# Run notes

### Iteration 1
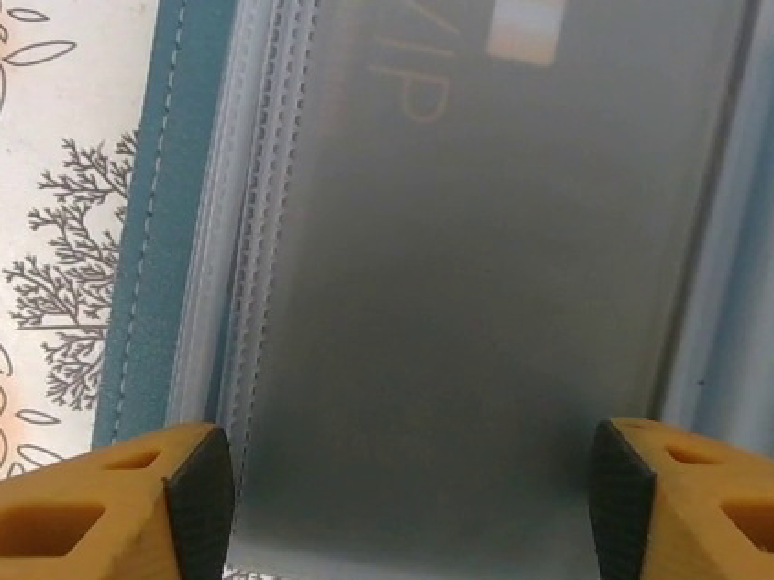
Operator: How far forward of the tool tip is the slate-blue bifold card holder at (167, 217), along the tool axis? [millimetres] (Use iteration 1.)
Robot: 20 millimetres

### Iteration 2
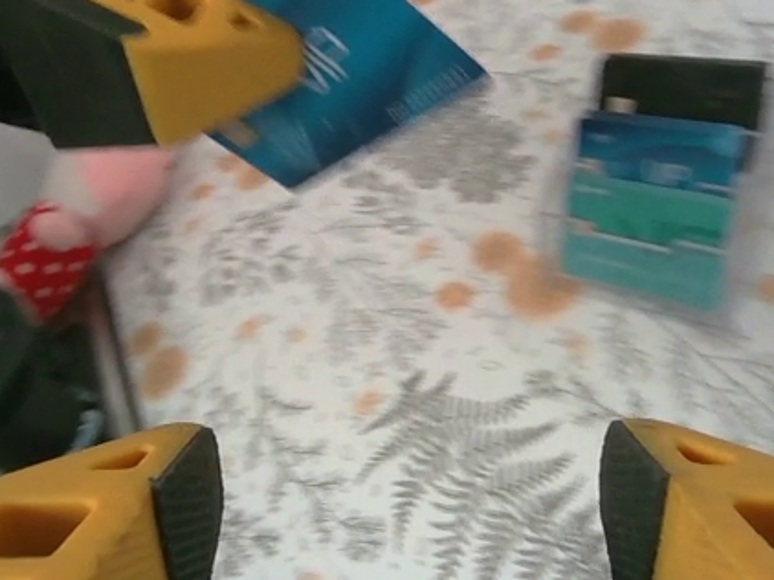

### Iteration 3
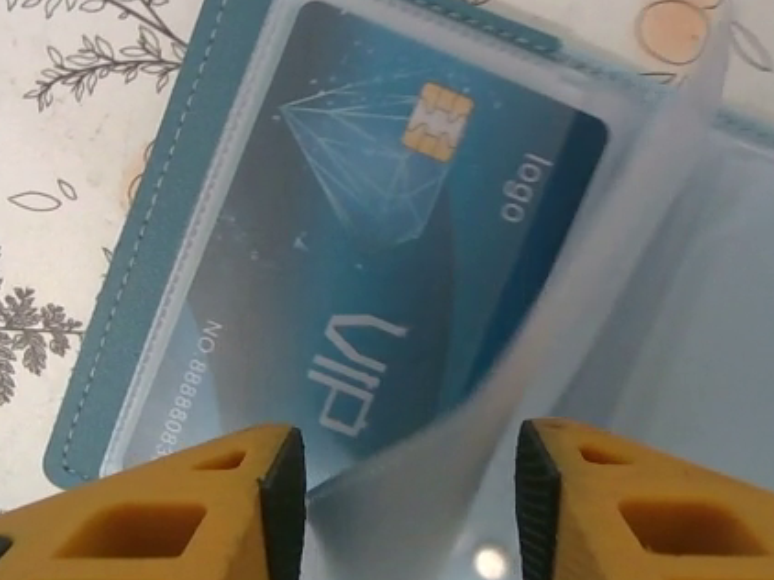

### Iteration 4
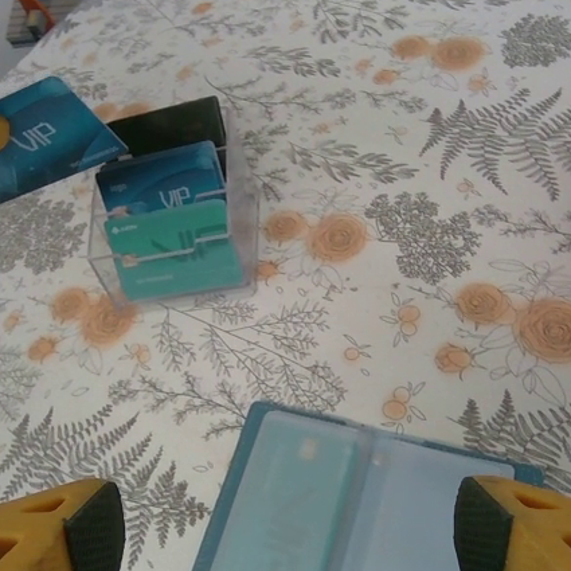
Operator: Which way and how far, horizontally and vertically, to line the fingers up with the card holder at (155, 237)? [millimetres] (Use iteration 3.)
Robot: Left: 44 millimetres; up: 10 millimetres
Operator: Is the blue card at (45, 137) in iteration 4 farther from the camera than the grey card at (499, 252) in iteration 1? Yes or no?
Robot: Yes
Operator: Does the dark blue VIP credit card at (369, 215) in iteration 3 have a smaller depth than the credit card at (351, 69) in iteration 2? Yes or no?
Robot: Yes
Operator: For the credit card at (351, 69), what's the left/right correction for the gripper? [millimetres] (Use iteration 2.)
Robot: Left: 14 millimetres
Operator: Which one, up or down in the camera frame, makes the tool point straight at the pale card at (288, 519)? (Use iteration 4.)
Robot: Down
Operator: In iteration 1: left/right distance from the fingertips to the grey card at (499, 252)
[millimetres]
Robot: Right: 12 millimetres
